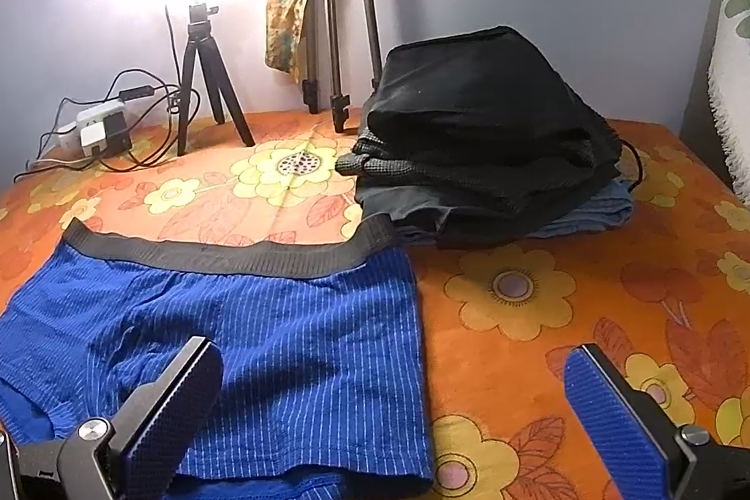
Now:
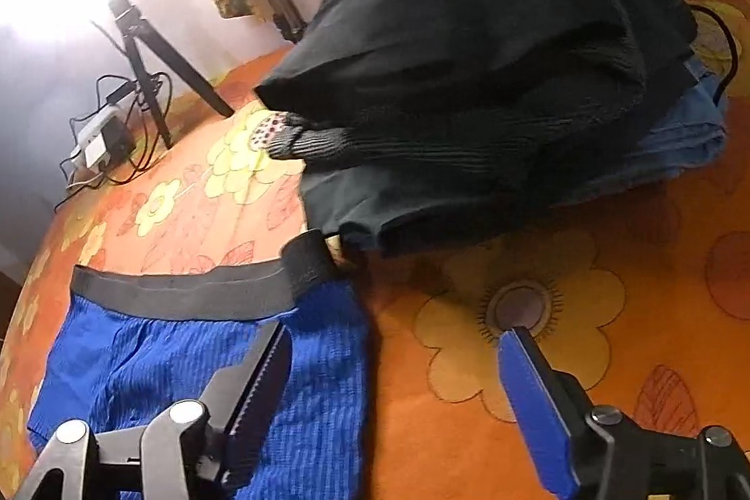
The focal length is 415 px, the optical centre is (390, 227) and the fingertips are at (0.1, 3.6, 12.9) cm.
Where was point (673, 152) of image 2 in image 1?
[602, 213]
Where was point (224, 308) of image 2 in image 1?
[275, 268]
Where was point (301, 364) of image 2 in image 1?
[367, 302]
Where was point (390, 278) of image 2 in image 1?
[423, 263]
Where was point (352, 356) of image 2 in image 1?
[409, 298]
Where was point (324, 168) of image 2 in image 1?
[385, 183]
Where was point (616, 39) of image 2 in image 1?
[582, 141]
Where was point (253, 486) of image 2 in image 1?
[323, 390]
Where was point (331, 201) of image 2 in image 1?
[395, 202]
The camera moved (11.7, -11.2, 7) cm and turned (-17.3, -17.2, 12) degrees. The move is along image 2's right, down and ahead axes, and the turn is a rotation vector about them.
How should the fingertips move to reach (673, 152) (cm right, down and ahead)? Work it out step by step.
In image 1: (602, 213)
Lens distortion: large, but it has little effect on this depth
With the camera's turn undone = (602, 213) rotated by (17.3, 17.2, -12) degrees = (798, -16)
Disparity in y = -16 - 152 = -168 px
Pixels from centre = -16 - 227 = -243 px
Depth = (focal length * move down - pixels from centre * move ahead) / disparity = (415 * (-11.2) - (-243) * 7) / (-168) = (-4648 - (-1701)) / (-168) = -2947 / (-168) = 17.5 cm
Right of the camera: about 14.5 cm
Down from the camera: about -3.9 cm
From the fingertips = (right, down, depth) - fingertips = (14.5, -3.9, 17.5) - (0.1, 3.6, 12.9) = (14.4, -7.5, 4.6) cm
Would the fingertips close on that exact spot? no
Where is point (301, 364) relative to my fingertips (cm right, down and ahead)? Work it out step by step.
In image 1: (367, 302)
Lens distortion: small
With the camera's turn undone = (367, 302) rotated by (17.3, 17.2, -12) degrees = (497, 166)
Disparity in y = 166 - 364 = -198 px
Pixels from centre = 166 - 227 = -61 px
Depth = (focal length * move down - pixels from centre * move ahead) / disparity = (415 * (-11.2) - (-61) * 7) / (-198) = (-4648 - (-427)) / (-198) = -4221 / (-198) = 21.3 cm
Right of the camera: about -4.8 cm
Down from the camera: about 7.5 cm
From the fingertips = (right, down, depth) - fingertips = (-4.8, 7.5, 21.3) - (0.1, 3.6, 12.9) = (-4.9, 3.9, 8.4) cm
Would the fingertips close on that exact spot? no
